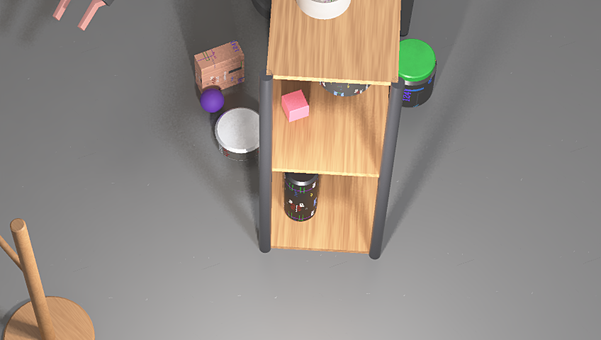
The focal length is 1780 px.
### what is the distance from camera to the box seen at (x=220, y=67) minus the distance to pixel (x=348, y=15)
0.50 m

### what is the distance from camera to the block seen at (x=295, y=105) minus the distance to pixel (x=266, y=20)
-0.43 m

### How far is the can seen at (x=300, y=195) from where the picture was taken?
2.76 m

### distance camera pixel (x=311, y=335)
2.76 m

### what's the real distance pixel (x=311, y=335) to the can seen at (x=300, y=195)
0.22 m

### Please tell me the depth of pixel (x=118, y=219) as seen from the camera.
2.85 m

